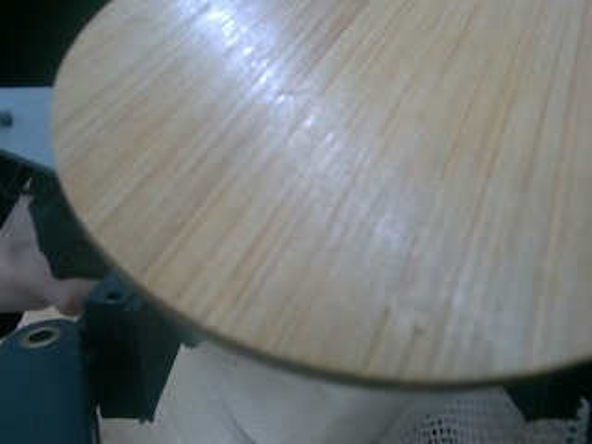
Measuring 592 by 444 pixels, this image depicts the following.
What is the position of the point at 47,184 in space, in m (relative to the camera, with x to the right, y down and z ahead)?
(-0.103, -0.016, 0.163)

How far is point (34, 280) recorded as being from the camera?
0.19m

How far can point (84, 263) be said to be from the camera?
179mm

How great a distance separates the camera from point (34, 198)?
17.2 cm

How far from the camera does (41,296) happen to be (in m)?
0.20

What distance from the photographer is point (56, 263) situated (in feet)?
0.58

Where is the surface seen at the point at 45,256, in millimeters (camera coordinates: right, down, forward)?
(-114, 16, 180)

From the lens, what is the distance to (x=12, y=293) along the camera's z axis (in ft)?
0.68

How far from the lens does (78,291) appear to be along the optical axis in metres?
0.18

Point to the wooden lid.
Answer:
(376, 174)

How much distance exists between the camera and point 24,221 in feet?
0.61
